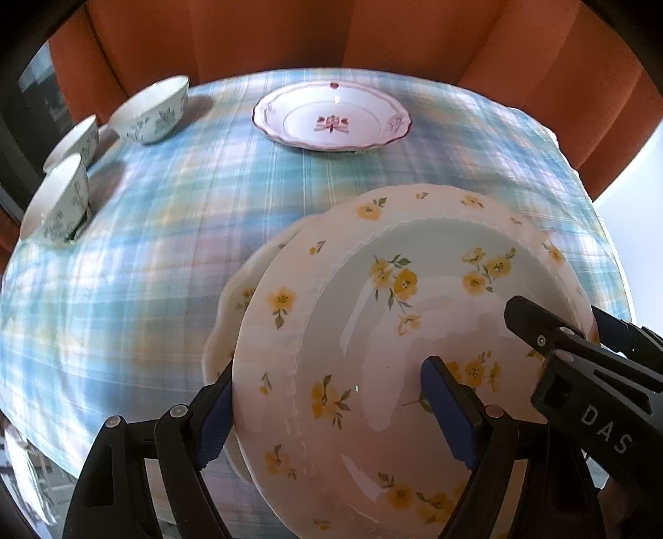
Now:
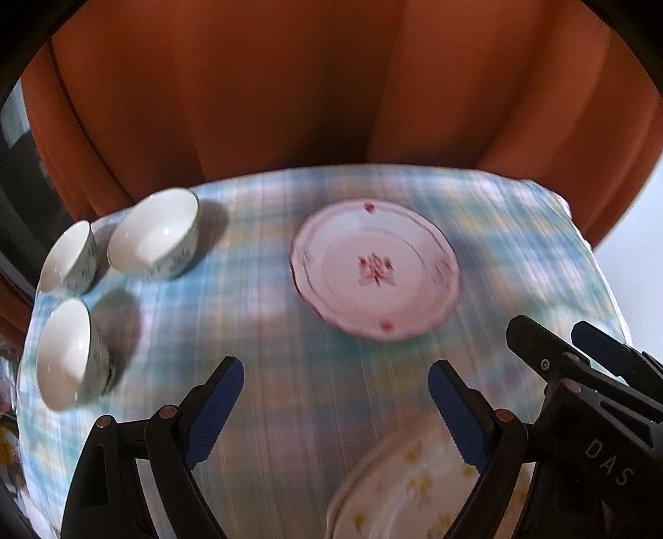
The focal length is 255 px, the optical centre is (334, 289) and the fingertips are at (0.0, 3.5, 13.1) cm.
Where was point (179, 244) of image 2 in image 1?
[166, 100]
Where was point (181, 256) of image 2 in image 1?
[167, 113]
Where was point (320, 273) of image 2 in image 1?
[278, 119]
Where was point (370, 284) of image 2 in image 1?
[324, 130]
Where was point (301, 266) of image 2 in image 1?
[262, 112]
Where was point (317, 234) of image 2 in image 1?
[281, 97]
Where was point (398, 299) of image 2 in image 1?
[347, 139]
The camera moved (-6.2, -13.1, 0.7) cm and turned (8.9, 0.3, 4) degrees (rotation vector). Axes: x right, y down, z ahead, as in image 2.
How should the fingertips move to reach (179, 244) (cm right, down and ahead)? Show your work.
Same point in image 1: (166, 100)
Lens distortion: too large to triangulate
Depth by eye ≈ 20.9 cm
Right of the camera ≈ -14.9 cm
Down from the camera ≈ -4.3 cm
From the fingertips = (right, down, depth) − fingertips = (-14.9, -4.3, 20.9) − (0.0, 3.5, 13.1) = (-14.9, -7.8, 7.8) cm
Between the fingers? no
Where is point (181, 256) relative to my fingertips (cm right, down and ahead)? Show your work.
Same point in image 1: (167, 113)
Lens distortion: too large to triangulate
Depth by eye ≈ 22.5 cm
Right of the camera ≈ -15.6 cm
Down from the camera ≈ -3.4 cm
From the fingertips = (right, down, depth) − fingertips = (-15.6, -3.4, 22.5) − (0.0, 3.5, 13.1) = (-15.6, -6.9, 9.4) cm
Between the fingers? no
